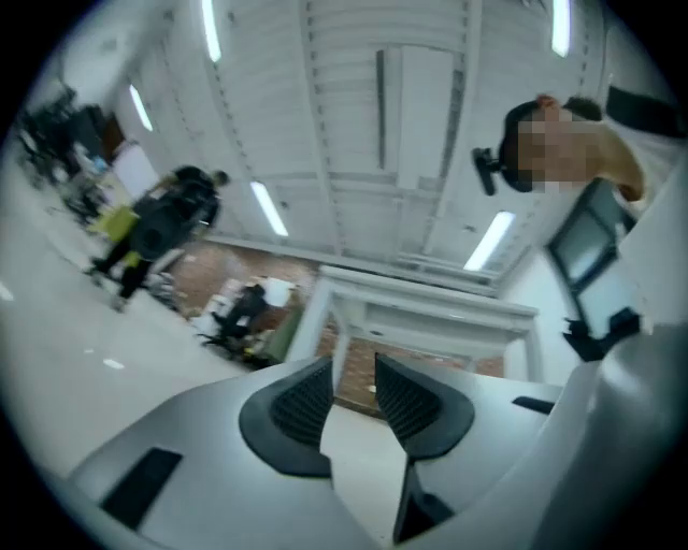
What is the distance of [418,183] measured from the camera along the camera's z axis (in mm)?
2084

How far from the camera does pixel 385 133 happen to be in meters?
1.467

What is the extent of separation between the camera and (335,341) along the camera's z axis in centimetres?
253.4

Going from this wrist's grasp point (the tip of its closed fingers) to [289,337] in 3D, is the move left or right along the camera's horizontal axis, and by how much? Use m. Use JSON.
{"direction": "left", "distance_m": 0.922}

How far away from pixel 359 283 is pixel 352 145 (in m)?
2.292

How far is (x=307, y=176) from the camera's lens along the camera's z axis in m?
2.490

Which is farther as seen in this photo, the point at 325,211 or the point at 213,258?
the point at 213,258

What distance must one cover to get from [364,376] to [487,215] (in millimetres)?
3112

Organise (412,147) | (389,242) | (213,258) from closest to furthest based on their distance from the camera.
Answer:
(412,147) → (389,242) → (213,258)

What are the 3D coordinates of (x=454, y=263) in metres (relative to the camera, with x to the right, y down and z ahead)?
(1.904, -0.212, 2.688)

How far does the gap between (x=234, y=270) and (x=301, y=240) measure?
190.6 cm

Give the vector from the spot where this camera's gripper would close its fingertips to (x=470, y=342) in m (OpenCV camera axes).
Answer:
(0.385, 0.166, 0.331)

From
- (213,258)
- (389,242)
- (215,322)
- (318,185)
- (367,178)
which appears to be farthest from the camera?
(213,258)

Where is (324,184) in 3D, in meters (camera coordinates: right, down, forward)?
(-0.407, -1.430, 2.341)

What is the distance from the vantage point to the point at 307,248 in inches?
154.53

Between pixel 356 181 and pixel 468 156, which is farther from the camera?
pixel 356 181

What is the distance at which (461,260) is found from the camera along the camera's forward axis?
9.301 ft

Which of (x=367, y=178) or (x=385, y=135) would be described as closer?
(x=385, y=135)

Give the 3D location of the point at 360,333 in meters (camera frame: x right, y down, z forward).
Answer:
(0.064, 0.357, 0.961)

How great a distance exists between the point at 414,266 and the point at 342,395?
269.9cm

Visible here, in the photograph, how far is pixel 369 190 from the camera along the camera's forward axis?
242.8 cm

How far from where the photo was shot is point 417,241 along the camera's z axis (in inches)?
113.03

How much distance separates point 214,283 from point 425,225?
16.224 feet

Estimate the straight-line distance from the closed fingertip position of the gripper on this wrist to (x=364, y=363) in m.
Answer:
2.535

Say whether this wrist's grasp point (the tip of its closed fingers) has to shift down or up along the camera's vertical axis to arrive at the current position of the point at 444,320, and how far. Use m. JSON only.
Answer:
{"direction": "down", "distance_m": 0.099}

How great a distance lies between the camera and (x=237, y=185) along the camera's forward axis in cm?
296.4

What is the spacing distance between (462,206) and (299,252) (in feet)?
11.200
